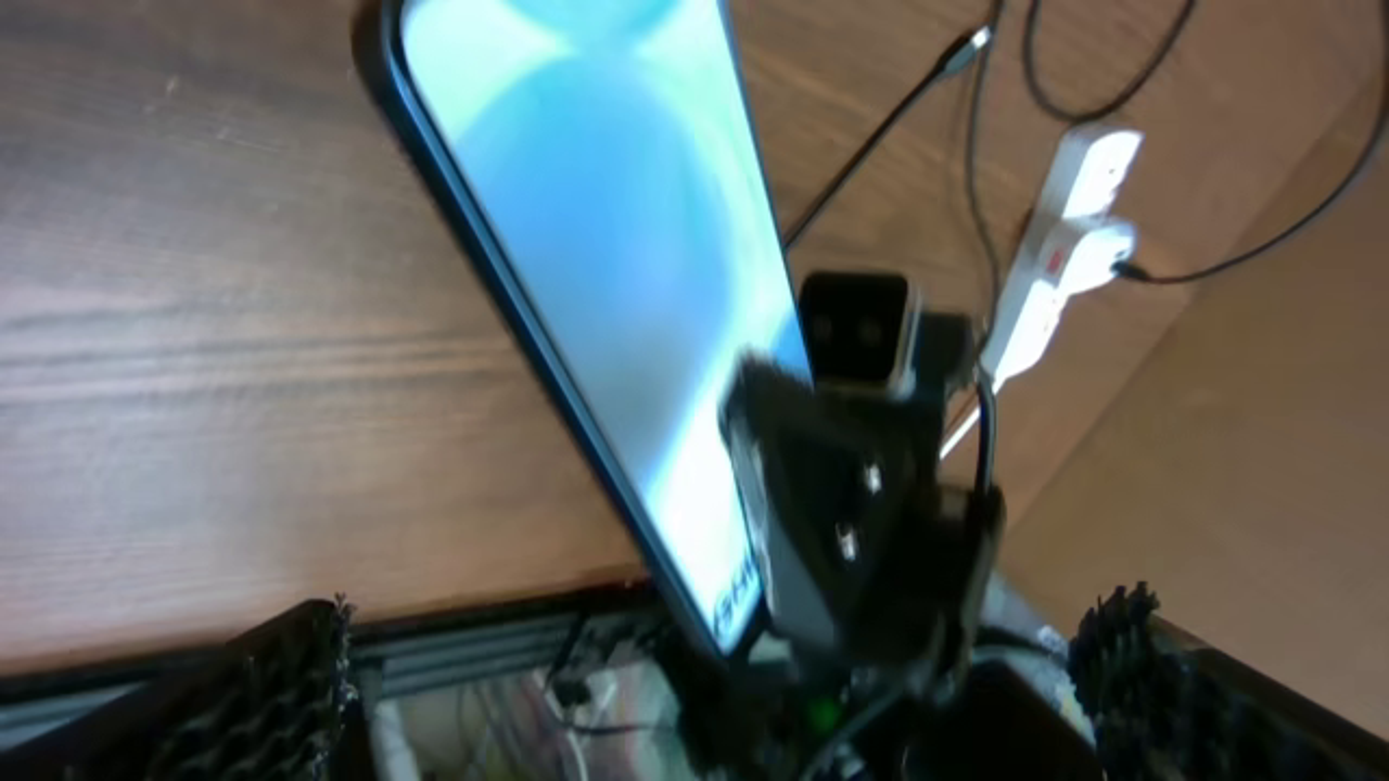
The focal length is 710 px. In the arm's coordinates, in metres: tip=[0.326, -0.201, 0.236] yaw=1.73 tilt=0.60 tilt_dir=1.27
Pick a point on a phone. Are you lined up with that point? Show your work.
Phone: pixel (567, 109)
Going straight down, the gripper lands at: (342, 102)
Gap right in the picture ≈ 0.013 m
Gap up in the picture ≈ 0.051 m
Picture right, in the arm's axes = (cos(yaw), sin(yaw)) = (cos(1.73), sin(1.73)) = (-0.159, 0.987)
Picture up, in the arm's axes = (-sin(yaw), cos(yaw)) = (-0.987, -0.159)
Move = gap right · picture right + gap up · picture up = 0.013 · (-0.159, 0.987) + 0.051 · (-0.987, -0.159) = (-0.052, 0.005) m
New position = tip + move = (0.326, -0.201) + (-0.052, 0.005) = (0.274, -0.196) m
Distance to move = √((-0.052)² + 0.005²) = 0.052 m
Lined up (within 0.02 m)? 0.052 ≥ 0.02, so no
